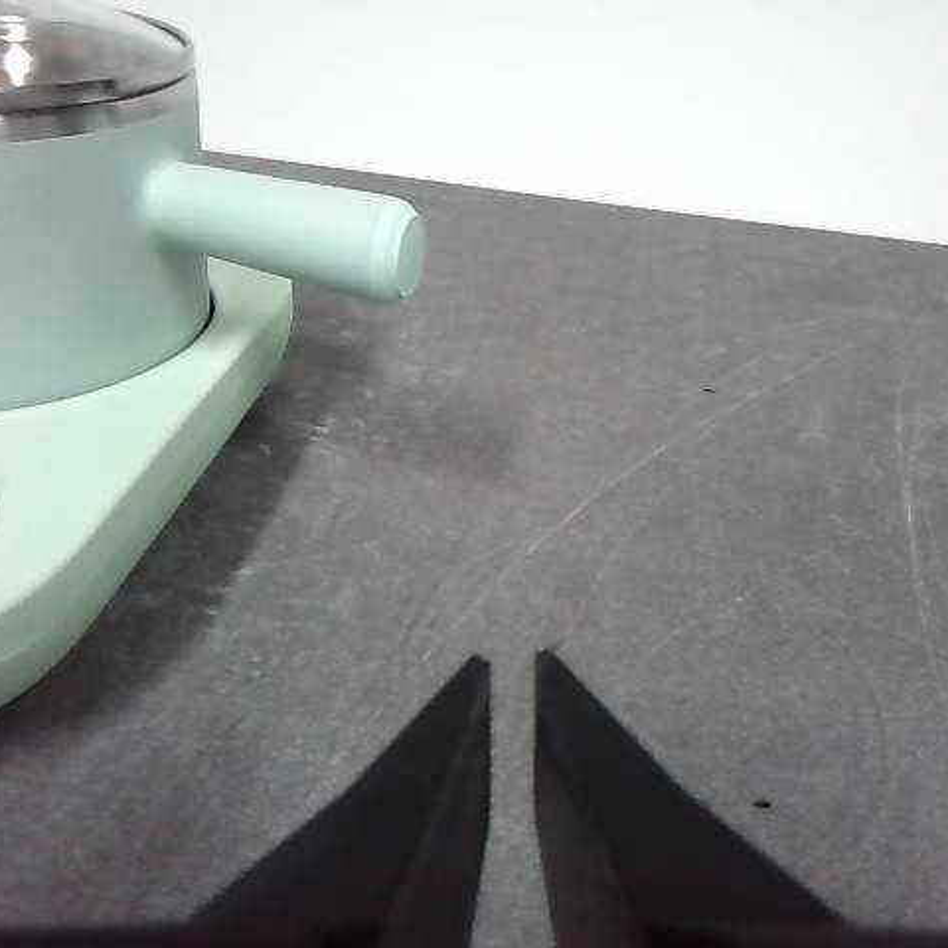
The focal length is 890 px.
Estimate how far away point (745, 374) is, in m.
0.474
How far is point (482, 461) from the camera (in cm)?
38.0
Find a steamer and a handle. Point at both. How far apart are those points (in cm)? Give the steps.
Steamer: at (22, 259), depth ≈ 25.4 cm
Handle: at (287, 226), depth ≈ 26.8 cm
Difference across the image ≈ 7.3 cm
Depth difference = 26.8 - 25.4 = 1.4 cm
Distance = sqrt(difference across the image^2 + depth difference^2) = sqrt(7.3^2 + 1.4^2) = 7.4 cm
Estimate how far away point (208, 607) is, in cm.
29.1
